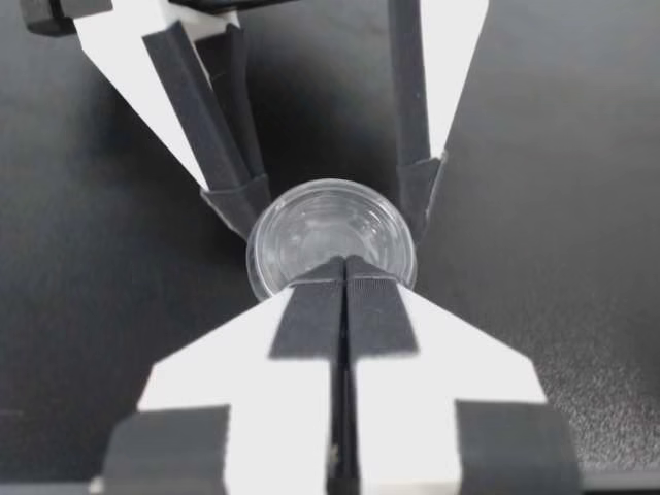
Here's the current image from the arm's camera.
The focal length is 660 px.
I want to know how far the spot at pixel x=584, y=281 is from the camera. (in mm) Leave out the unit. 215
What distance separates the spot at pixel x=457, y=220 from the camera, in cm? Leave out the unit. 21.6
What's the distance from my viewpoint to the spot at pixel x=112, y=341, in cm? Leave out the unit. 18.4
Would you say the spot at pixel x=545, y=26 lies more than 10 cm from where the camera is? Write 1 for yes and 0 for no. 1
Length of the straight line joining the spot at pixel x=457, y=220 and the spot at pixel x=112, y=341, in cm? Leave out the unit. 11.2
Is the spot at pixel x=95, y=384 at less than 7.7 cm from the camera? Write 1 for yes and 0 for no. 0
